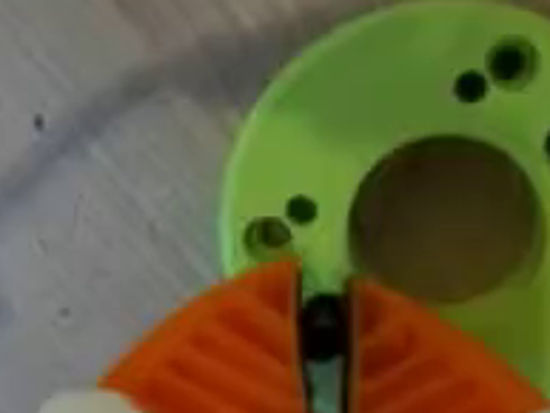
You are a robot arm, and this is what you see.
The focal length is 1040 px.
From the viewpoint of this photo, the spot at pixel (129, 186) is 224 mm away.
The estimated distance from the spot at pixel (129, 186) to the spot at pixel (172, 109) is 19 mm.
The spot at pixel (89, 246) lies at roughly 227 mm from the camera.
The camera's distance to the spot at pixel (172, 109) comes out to 221 mm.
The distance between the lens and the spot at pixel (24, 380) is 233 mm.
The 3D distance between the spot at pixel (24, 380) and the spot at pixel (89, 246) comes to 34 mm.
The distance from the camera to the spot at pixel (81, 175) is 225 mm.
